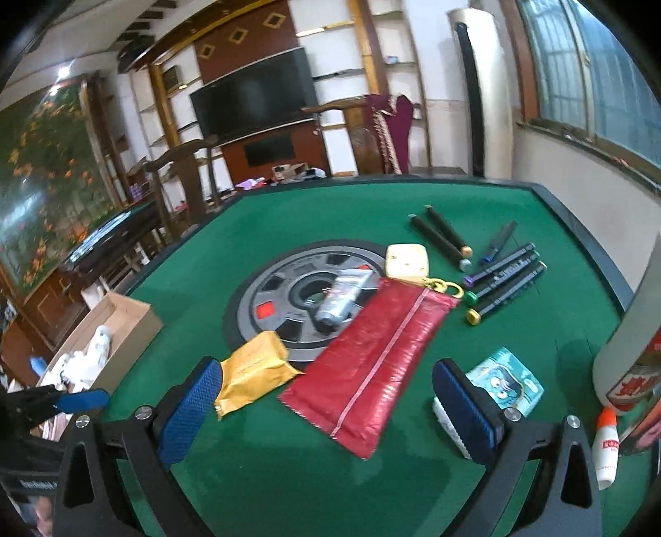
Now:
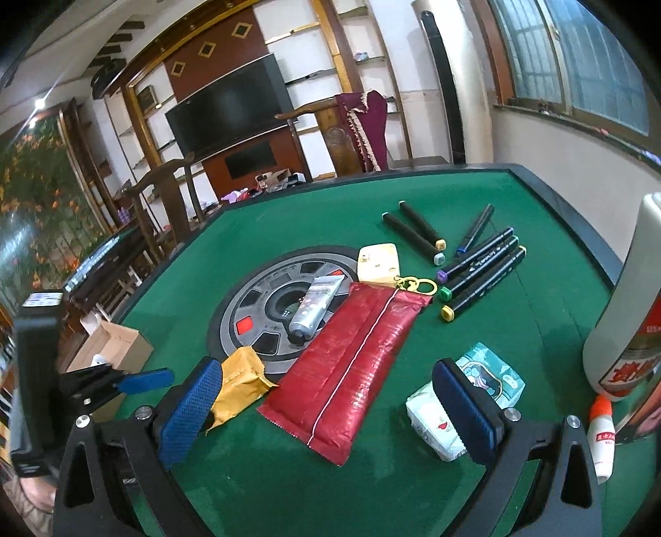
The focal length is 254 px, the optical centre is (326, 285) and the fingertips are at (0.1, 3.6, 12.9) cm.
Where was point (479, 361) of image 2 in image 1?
[503, 364]
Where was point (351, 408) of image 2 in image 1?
[380, 401]
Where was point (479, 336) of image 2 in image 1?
[502, 341]
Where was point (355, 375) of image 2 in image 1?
[387, 368]
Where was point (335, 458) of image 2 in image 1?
[360, 451]
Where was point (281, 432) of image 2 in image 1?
[304, 421]
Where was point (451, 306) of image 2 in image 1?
[477, 310]
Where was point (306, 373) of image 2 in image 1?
[334, 363]
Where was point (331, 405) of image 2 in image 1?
[360, 397]
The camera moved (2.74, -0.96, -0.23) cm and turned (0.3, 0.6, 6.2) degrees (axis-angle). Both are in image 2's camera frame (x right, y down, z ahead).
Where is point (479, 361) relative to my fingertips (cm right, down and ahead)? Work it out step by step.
Match in image 1: (503, 364)
Lens distortion: too large to triangulate
Depth by eye ≈ 15.5 cm
Right of the camera ≈ 11.2 cm
Down from the camera ≈ 5.5 cm
Offset = (right, down, depth) − fingertips = (11.2, 5.5, 15.5) − (0.1, 3.6, 12.9) = (11.1, 1.9, 2.6) cm
Between the fingers? no
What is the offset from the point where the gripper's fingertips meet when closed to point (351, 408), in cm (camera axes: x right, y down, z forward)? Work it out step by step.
Match in image 1: (380, 401)
Lens distortion: too large to triangulate
Depth by eye ≈ 16.2 cm
Right of the camera ≈ 1.7 cm
Down from the camera ≈ 8.6 cm
Offset = (right, down, depth) − fingertips = (1.7, 8.6, 16.2) − (0.1, 3.6, 12.9) = (1.6, 5.0, 3.3) cm
Between the fingers? no
